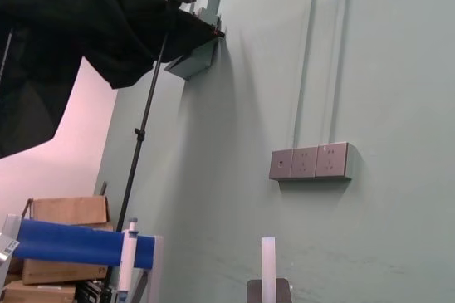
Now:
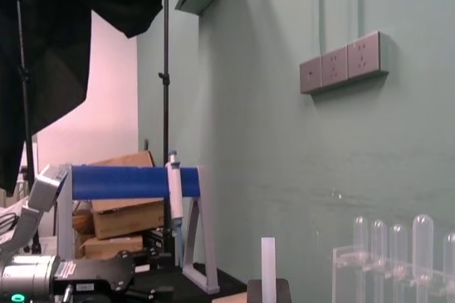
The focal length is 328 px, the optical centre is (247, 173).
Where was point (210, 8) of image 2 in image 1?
[198, 77]
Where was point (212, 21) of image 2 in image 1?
[198, 88]
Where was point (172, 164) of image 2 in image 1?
[130, 232]
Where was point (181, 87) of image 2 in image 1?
[153, 141]
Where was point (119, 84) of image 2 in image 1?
[91, 122]
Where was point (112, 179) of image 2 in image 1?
[63, 239]
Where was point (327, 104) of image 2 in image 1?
[292, 194]
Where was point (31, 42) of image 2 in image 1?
[12, 73]
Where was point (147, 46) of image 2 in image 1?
[128, 93]
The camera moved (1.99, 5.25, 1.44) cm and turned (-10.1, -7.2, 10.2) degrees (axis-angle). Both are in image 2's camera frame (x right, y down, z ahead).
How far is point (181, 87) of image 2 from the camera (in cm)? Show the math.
Same point in image 1: (153, 141)
Lens distortion: small
With the camera's turn undone = (153, 141) rotated by (10.1, 7.2, -10.2) degrees = (185, 97)
Shift in y = 97 - 87 = 10 px
Pixels from centre = 97 - 173 = -76 px
Depth = (focal length * move down - pixels from centre * move ahead) / shift = (328 * 5.25 - (-76) * 1.44) / 10 = (1722 - (-109.44)) / 10 = 1831.44 / 10 = 183.1 cm
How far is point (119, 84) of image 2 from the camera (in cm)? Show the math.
Same point in image 1: (91, 122)
Lens distortion: small
With the camera's turn undone = (91, 122) rotated by (10.1, 7.2, -10.2) degrees = (123, 90)
Shift in y = 90 - 84 = 6 px, too small to triangulate
Depth by eye: about 254.9 cm
